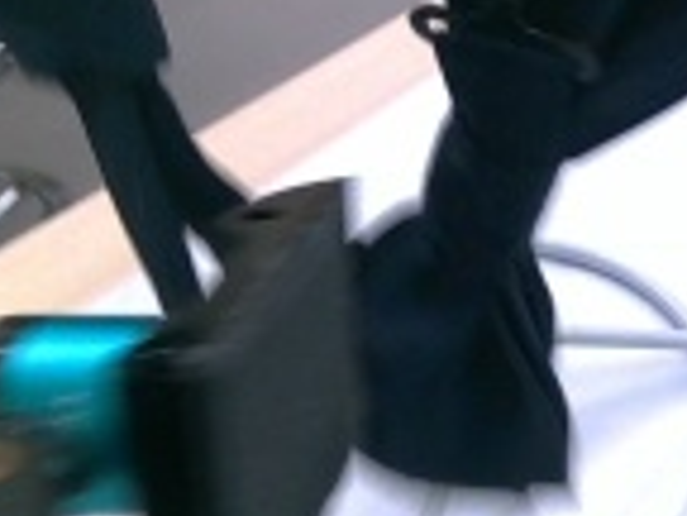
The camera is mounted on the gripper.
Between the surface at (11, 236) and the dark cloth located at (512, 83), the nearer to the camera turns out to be the dark cloth located at (512, 83).
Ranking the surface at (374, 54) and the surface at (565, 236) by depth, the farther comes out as the surface at (374, 54).
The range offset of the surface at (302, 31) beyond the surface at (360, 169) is one hundred forty-four centimetres.
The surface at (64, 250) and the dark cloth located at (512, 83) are twenty-eight centimetres apart.
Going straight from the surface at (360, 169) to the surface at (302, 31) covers one hundred forty-nine centimetres.
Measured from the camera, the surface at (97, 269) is thirty-nine centimetres away.
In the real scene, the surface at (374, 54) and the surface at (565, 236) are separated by eighteen centimetres, point to point.
